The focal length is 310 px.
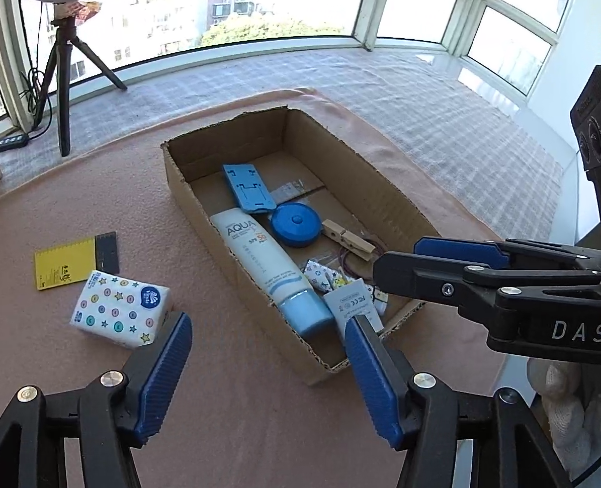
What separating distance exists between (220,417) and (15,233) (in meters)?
0.300

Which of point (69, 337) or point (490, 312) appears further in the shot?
point (69, 337)

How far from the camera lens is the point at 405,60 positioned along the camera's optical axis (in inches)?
32.48

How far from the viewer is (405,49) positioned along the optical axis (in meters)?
0.932

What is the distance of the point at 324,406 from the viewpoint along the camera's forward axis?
225mm

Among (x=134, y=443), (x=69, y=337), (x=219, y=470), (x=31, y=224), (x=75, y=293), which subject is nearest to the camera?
(x=134, y=443)

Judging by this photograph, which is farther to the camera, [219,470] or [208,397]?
[208,397]

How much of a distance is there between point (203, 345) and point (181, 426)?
0.071 m

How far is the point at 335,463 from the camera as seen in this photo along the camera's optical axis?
7.76 inches

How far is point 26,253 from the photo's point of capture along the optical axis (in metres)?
0.232

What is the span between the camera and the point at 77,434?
2.10 inches

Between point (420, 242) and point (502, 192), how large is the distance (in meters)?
0.427

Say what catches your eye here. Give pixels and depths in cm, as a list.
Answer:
- white charger (350, 301): 24.3 cm
- tripod (65, 59): 27.0 cm
- tissue pack (121, 307): 20.6 cm
- yellow notepad (63, 264): 23.8 cm
- open cardboard box (388, 183): 29.9 cm

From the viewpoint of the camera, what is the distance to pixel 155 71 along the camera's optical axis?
1.550 feet

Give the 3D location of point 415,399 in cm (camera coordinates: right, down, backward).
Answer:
(3.1, 4.0, -7.0)

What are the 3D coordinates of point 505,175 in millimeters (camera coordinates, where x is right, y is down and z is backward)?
(420, -133, -520)

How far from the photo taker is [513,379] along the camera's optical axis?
265 mm

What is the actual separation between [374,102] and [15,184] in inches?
24.87
